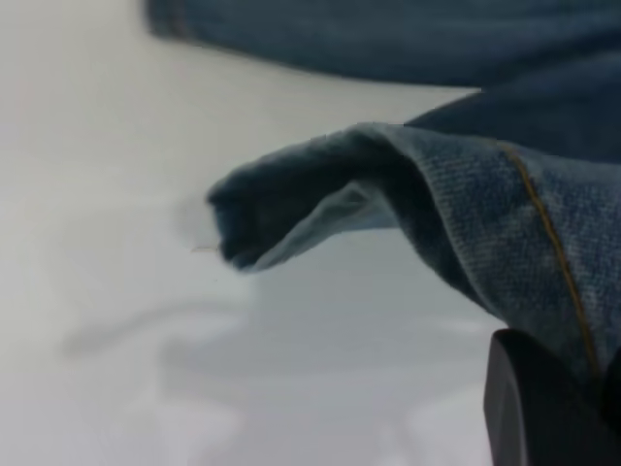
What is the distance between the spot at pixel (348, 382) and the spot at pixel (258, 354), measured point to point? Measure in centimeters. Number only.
5.4
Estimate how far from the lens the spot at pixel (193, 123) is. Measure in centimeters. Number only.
35.4
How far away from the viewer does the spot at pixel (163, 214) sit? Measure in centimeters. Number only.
34.9
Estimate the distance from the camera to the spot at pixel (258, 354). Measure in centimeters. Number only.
34.3
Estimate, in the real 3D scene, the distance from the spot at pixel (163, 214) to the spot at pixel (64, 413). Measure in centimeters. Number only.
12.5
